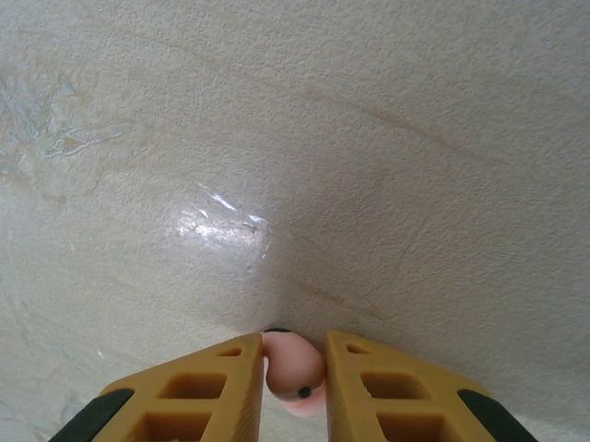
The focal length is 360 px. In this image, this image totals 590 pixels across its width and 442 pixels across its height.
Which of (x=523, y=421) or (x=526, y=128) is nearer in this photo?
(x=526, y=128)

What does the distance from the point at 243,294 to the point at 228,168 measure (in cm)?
3.4

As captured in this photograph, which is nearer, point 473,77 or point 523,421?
point 473,77

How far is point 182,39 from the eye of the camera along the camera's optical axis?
77 mm

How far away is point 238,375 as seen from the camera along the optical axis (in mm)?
69

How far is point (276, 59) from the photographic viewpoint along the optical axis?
0.073 metres

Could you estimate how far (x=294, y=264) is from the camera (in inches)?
3.51

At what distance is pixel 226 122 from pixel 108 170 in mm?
38

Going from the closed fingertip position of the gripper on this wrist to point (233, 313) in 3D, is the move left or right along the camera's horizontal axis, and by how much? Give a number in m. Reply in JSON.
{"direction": "left", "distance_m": 0.017}

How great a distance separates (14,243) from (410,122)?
12.8cm

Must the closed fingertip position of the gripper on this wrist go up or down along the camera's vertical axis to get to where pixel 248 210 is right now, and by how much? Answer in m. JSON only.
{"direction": "up", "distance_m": 0.036}

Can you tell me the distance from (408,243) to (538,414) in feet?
0.171

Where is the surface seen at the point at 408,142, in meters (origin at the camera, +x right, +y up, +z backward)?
(0.023, 0.015, -0.071)

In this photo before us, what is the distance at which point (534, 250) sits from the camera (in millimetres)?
71

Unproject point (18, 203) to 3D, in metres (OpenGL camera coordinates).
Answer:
(-0.085, 0.005, -0.111)

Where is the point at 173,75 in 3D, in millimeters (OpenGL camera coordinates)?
(-27, 32, -81)

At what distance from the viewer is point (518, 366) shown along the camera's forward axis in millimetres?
81

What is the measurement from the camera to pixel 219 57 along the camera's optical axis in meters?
0.076

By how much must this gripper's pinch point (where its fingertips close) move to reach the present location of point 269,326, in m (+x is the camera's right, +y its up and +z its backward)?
(-0.007, 0.005, -0.005)

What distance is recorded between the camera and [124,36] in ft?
0.265

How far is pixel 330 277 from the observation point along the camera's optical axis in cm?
8.8

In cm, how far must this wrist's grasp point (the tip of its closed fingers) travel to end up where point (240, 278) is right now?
2.3

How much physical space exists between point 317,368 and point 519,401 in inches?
1.88
